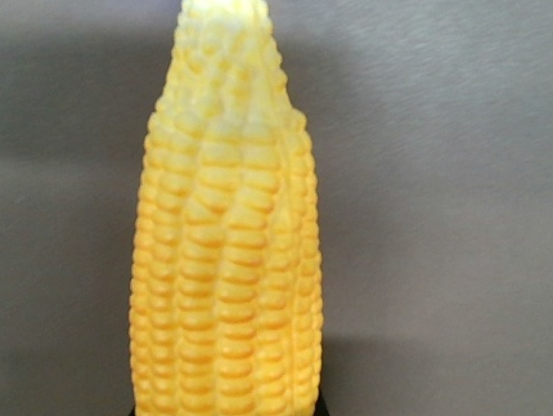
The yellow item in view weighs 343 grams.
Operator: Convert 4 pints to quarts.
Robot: 2 quarts
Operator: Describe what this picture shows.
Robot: A close view of a yellow ear of corn, paler toward the top, against a plain grey surface.
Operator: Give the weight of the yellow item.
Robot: The yellow item weighs 343 grams.
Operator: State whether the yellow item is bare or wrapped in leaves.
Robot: It is bare, with no leaves around it.
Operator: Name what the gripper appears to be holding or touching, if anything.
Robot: Apparently the ear of corn
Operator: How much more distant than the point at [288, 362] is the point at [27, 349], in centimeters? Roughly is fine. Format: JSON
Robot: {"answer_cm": 4}
